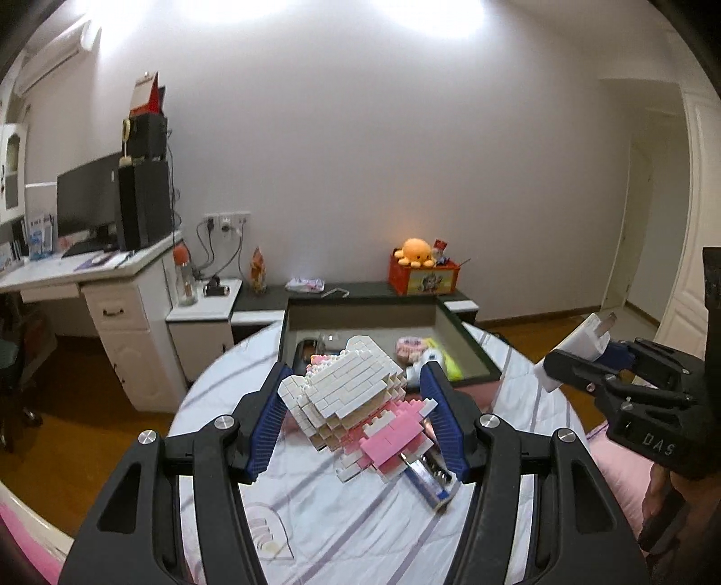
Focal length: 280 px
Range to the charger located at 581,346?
123 mm
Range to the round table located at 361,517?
190 mm
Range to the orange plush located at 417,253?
1280 mm
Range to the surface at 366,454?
77 mm
